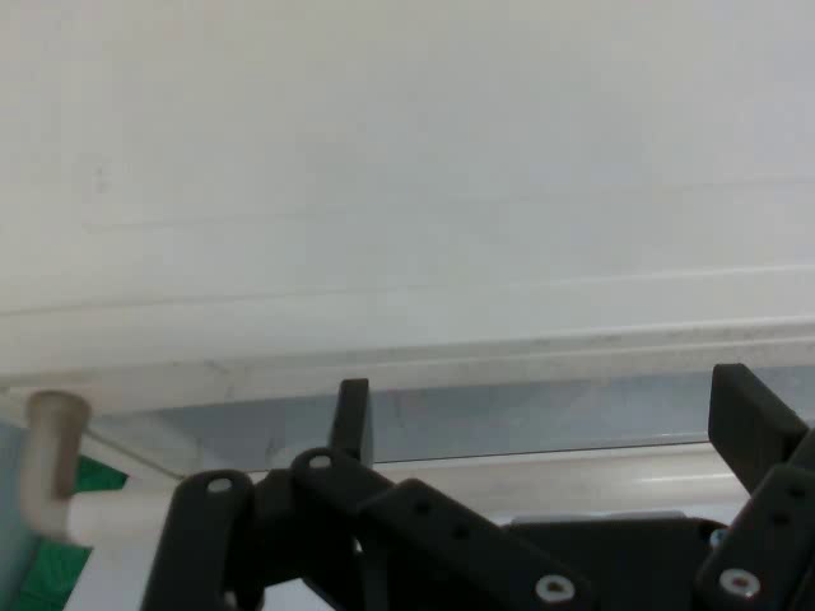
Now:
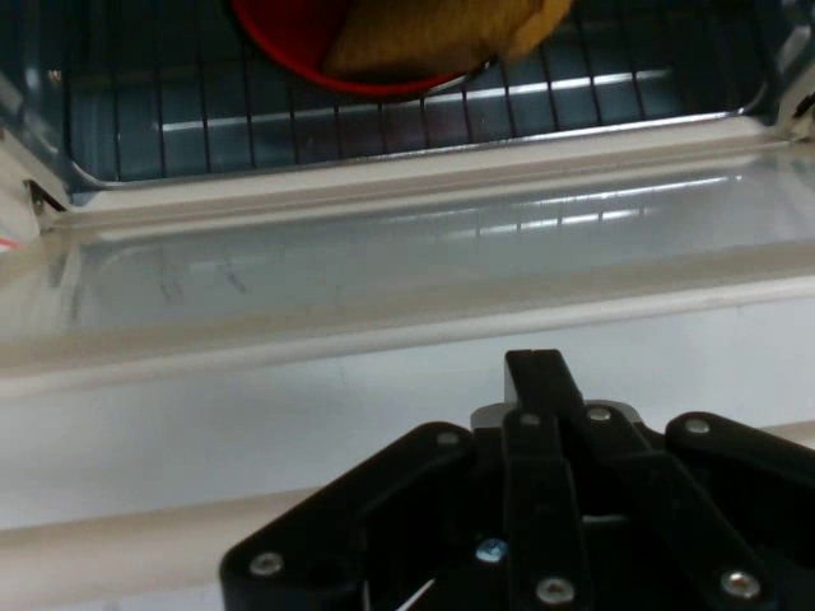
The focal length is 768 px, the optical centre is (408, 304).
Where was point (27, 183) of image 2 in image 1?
[180, 476]
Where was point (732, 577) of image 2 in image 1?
on the gripper
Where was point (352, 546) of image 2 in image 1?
on the gripper
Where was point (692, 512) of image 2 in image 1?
on the gripper
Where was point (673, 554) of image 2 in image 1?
on the gripper
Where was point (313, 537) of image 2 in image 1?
on the gripper
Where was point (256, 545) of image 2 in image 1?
on the gripper
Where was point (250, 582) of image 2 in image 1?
on the gripper
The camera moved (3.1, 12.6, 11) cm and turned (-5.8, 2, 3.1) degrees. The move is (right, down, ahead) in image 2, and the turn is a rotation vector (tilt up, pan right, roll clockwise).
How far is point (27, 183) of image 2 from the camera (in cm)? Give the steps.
In image 1: (180, 476)
Lens distortion: small
Without the rotation = (180, 476) rotated by (5.8, -2, -3.1) degrees = (162, 410)
Parallax in y = 410 - 183 = 227 px
Pixels from centre = 410 - 304 = 106 px
Depth = (focal length * move down - pixels from centre * move ahead) / parallax = (768 * 12.6 - 106 * 11) / 227 = (9676.8 - 1166) / 227 = 8510.8 / 227 = 37.5 cm
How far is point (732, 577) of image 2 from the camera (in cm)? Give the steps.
In image 1: it moves with the camera, so can't triangulate
Depth: about 9.5 cm
